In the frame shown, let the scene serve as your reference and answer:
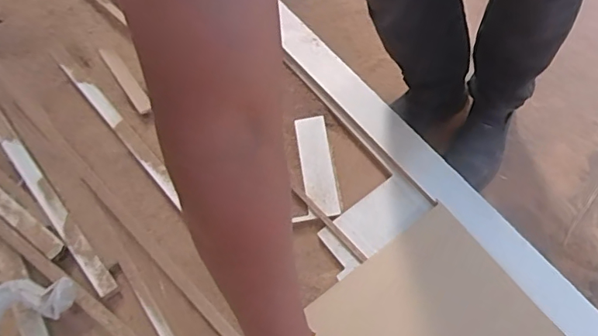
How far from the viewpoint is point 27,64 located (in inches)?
37.47

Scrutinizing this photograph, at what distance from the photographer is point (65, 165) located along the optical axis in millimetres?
871

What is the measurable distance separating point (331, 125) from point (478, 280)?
36.1 cm

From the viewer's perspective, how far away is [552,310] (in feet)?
2.120

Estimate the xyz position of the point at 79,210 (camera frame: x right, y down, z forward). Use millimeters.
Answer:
(-349, 73, 836)

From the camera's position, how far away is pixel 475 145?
2.859 ft

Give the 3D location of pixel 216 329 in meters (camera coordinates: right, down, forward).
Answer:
(-0.118, 0.243, 0.724)

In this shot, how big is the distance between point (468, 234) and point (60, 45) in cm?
79.7

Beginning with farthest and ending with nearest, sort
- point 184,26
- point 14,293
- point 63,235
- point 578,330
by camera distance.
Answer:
point 63,235, point 14,293, point 578,330, point 184,26

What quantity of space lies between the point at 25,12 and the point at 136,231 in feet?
1.620

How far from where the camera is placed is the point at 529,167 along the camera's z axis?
0.901 meters

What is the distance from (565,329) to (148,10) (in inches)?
25.96

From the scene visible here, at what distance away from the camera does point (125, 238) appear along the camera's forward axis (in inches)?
32.39

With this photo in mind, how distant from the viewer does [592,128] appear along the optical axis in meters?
0.915

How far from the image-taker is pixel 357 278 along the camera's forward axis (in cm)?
69.6

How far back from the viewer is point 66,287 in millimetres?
725

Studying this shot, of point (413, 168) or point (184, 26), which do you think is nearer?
point (184, 26)

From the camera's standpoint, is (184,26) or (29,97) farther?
(29,97)

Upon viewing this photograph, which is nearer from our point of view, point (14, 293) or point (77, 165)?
point (14, 293)

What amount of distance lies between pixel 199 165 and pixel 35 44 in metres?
0.782

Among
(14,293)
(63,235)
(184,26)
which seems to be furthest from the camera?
(63,235)

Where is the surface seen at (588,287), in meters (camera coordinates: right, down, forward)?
(0.524, 0.216, 0.795)

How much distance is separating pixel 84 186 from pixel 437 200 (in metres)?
0.582
